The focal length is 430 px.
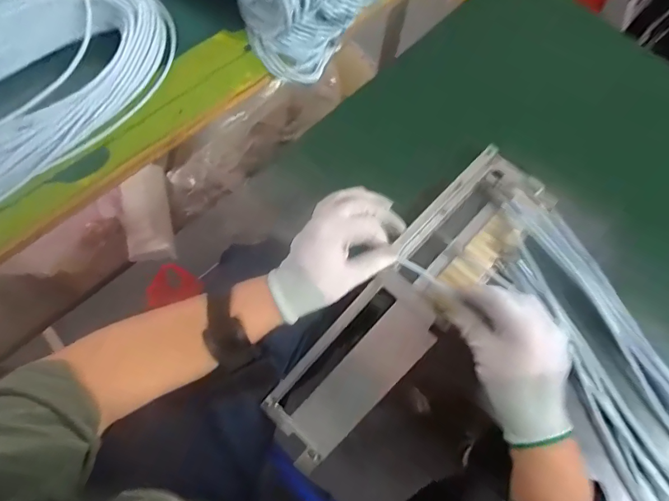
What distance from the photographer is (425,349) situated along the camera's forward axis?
0.423 metres

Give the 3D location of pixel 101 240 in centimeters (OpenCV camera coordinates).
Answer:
(-43.2, -1.8, 78.9)

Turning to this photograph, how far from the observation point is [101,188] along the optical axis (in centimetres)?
46.4

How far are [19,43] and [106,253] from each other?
0.396 m

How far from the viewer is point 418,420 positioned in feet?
3.099

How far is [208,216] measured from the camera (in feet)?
2.813

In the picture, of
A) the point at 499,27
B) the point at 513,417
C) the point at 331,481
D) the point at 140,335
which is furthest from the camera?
the point at 331,481

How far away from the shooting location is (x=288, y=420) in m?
0.456

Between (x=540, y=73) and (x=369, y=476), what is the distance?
2.883ft

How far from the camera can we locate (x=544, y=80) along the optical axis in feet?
1.984

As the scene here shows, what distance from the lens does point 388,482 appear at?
0.947 m

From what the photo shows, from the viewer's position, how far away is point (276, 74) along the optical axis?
0.512 meters

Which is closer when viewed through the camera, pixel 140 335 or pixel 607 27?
pixel 140 335

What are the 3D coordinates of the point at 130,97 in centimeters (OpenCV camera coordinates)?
(-23.1, -17.4, 48.3)

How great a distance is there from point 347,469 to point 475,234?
0.767 m

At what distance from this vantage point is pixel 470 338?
1.215 feet

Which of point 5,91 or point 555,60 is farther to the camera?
point 555,60

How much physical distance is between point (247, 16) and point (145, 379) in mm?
432

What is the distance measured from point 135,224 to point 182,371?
17.87 inches

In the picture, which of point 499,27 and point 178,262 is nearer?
point 499,27

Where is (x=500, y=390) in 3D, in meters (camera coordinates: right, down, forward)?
(0.135, 0.114, 0.346)

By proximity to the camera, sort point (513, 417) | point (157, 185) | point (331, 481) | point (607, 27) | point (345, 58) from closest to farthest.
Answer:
point (513, 417)
point (607, 27)
point (157, 185)
point (345, 58)
point (331, 481)

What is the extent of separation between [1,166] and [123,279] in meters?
0.558
